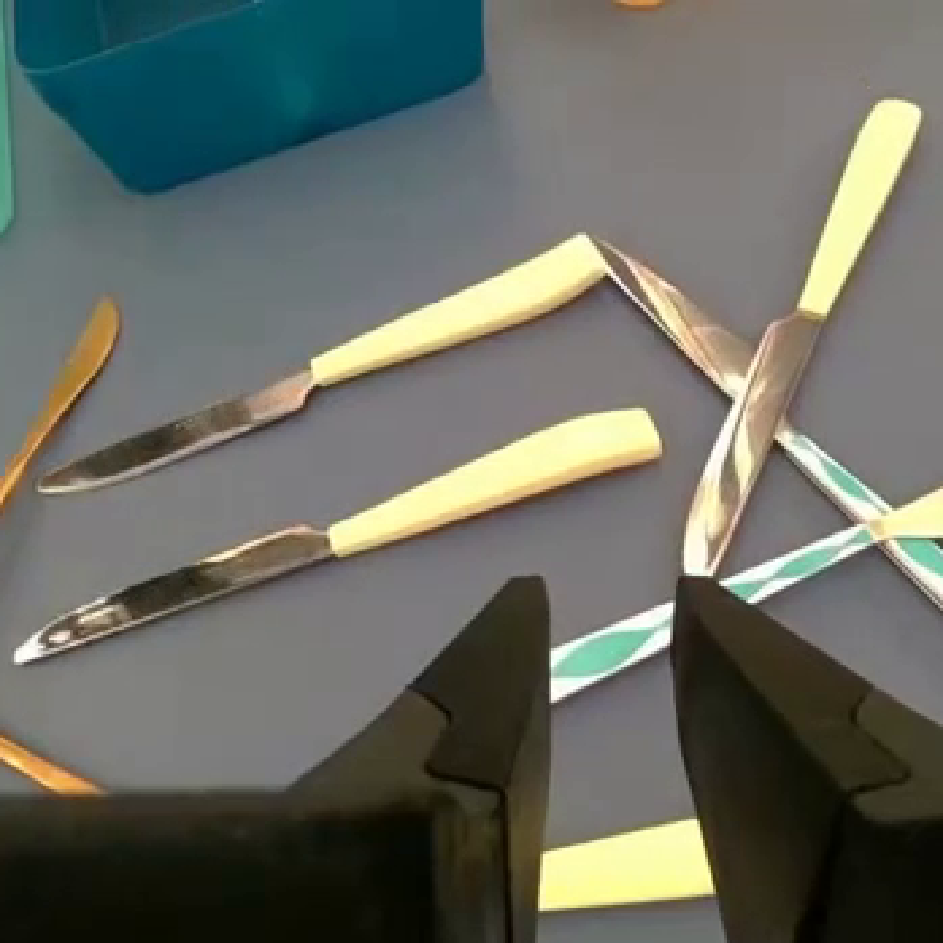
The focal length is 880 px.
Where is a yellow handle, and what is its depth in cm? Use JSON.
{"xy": [598, 444], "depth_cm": 27.9}
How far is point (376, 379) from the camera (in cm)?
31.5
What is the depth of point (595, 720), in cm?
24.8
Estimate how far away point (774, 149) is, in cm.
34.5
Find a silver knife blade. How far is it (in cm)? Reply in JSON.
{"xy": [228, 420], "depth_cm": 31.2}
